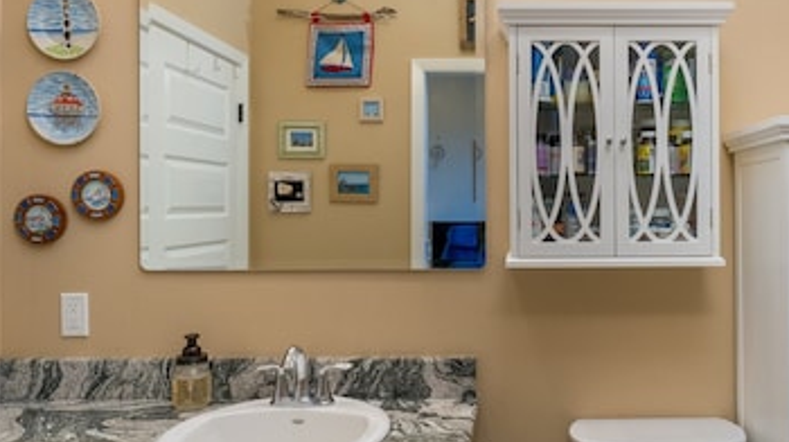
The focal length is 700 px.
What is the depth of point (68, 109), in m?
1.756
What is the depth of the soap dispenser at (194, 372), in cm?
164.7
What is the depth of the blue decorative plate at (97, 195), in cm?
175.7
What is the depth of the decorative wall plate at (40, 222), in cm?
175.2
